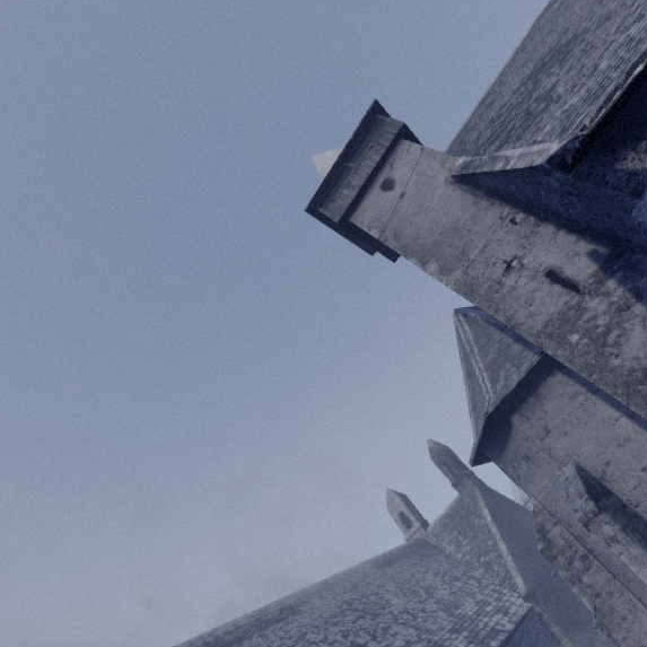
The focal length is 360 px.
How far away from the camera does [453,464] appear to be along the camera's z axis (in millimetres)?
27062

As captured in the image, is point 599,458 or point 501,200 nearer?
point 501,200

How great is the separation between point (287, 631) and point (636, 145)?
19340 millimetres

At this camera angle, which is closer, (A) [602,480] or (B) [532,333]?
(B) [532,333]

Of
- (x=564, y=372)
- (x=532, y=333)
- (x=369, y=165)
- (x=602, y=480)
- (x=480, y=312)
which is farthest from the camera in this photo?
(x=480, y=312)

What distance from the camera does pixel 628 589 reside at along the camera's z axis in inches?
425

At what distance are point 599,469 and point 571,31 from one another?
35.6 ft

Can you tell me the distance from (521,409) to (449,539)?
18.5m

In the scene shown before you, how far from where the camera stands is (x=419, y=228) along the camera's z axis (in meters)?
10.3

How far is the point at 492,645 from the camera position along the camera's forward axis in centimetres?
1426

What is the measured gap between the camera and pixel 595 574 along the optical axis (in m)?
11.1

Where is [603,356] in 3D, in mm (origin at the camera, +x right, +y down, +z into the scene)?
(5282, 589, 6932)

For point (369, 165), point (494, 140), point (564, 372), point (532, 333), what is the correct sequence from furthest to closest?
point (369, 165) → point (564, 372) → point (494, 140) → point (532, 333)

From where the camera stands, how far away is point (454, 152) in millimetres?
11273

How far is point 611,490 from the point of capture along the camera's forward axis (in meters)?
9.65

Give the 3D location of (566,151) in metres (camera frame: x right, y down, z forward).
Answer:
(3.48, -2.48, 5.16)

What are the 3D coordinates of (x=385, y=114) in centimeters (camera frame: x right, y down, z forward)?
(222, -745, 1259)

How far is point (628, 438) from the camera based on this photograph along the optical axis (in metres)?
9.62

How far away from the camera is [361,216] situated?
12.0 m

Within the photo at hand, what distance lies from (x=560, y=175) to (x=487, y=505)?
23930 mm

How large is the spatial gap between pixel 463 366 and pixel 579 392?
192 inches

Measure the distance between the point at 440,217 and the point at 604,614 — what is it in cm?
1212

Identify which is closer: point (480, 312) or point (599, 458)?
point (599, 458)
